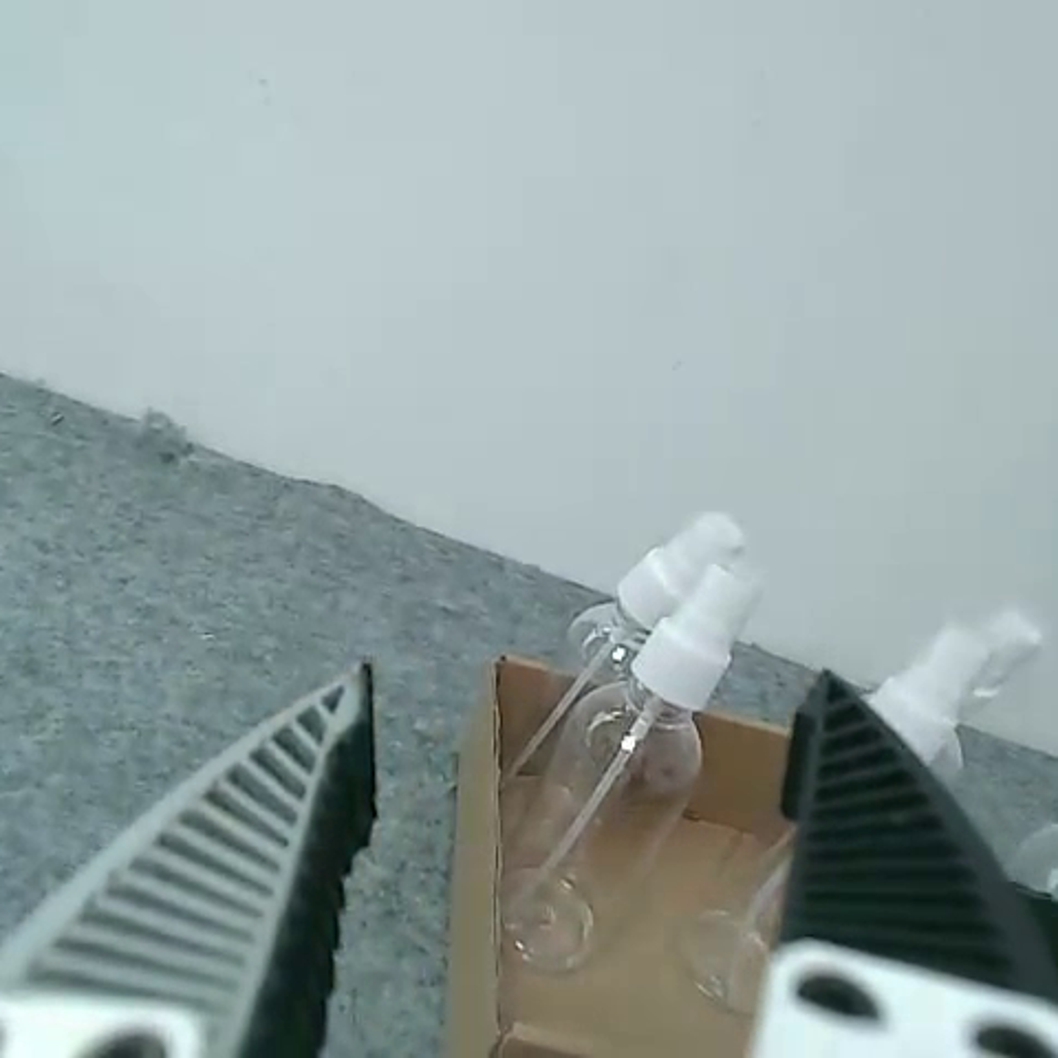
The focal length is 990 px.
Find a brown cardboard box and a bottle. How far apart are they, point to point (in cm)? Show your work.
Brown cardboard box: pixel (631, 1003), depth ≈ 31.9 cm
Bottle: pixel (627, 759), depth ≈ 28.5 cm
Gap across the image ≈ 8.6 cm
Depth gap = 31.9 - 28.5 = 3.4 cm
Distance = sqrt(gap across the image^2 + depth gap^2) = sqrt(8.6^2 + 3.4^2) = 9.2 cm
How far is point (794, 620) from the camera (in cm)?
53.0
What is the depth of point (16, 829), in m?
0.303
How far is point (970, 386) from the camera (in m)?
0.460
